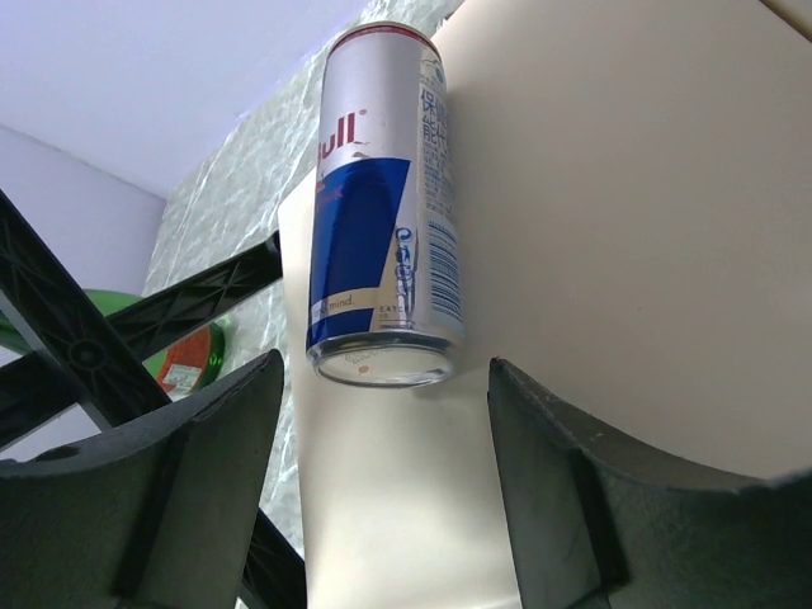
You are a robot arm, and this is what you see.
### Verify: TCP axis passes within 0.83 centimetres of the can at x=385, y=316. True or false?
False.

